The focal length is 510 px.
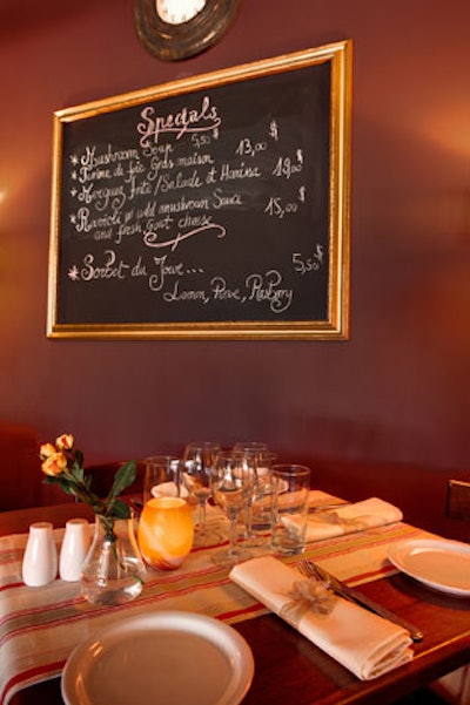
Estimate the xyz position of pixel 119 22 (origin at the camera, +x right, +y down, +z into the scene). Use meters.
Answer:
(-0.57, -1.63, 2.53)

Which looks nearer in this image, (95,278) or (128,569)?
(128,569)

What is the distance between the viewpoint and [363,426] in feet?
6.43

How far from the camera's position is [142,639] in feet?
2.38

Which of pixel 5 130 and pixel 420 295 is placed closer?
pixel 420 295

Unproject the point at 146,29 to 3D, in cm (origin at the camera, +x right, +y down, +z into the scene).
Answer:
(-42, -155, 245)

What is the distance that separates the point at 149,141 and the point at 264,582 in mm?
2145

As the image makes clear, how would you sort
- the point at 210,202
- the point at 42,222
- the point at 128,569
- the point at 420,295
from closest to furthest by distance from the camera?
the point at 128,569
the point at 420,295
the point at 210,202
the point at 42,222

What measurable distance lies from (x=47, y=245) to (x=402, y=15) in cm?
195

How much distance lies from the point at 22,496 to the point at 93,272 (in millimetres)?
1288

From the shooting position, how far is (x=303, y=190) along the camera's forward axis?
206cm

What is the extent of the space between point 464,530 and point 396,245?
106cm

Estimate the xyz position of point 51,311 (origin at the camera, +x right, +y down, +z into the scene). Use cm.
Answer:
(-96, -21, 267)

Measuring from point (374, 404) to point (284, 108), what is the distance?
126cm

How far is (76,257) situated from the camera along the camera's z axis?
261 centimetres

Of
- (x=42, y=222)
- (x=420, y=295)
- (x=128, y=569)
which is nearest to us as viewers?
(x=128, y=569)

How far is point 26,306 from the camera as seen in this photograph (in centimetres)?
278

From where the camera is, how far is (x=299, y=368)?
2.09 metres

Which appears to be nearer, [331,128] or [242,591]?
[242,591]

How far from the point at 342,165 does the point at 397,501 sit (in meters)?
1.30

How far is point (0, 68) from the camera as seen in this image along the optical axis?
9.51ft

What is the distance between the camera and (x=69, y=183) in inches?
104

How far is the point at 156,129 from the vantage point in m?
2.41
